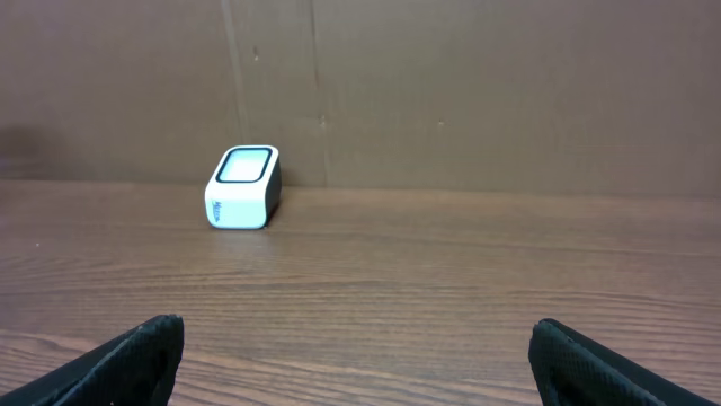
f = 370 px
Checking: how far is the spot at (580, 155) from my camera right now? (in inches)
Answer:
22.1 inches
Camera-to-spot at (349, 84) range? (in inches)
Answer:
22.8 inches
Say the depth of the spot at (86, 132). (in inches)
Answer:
27.7 inches
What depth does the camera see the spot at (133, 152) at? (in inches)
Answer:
27.8 inches
